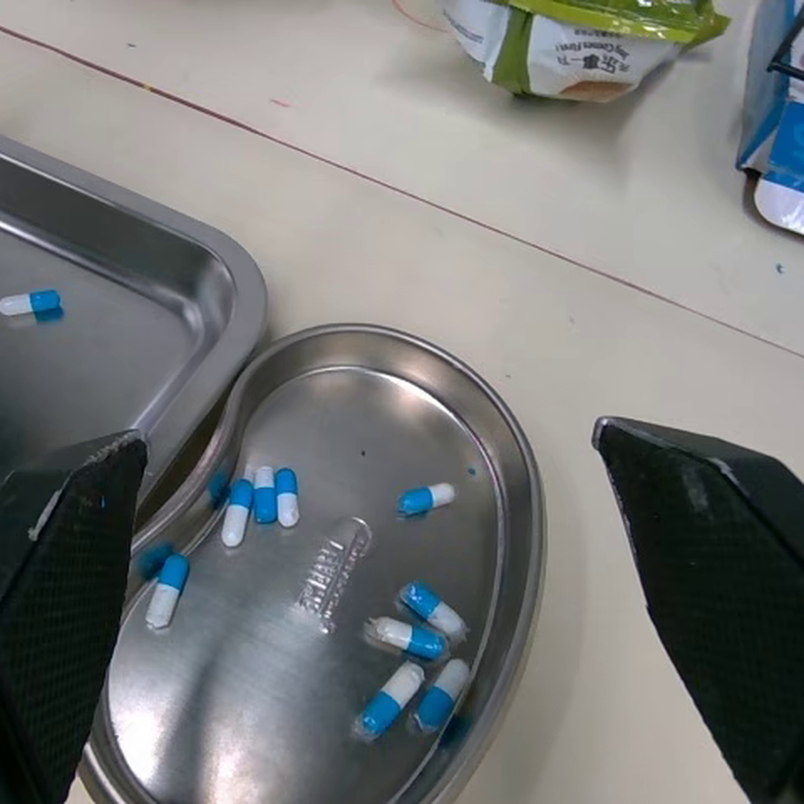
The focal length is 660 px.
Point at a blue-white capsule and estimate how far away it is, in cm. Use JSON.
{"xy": [175, 570], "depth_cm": 19.6}
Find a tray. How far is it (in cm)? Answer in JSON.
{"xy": [231, 704], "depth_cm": 18.2}
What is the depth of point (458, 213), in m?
0.316
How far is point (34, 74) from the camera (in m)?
0.341
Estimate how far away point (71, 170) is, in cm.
27.5
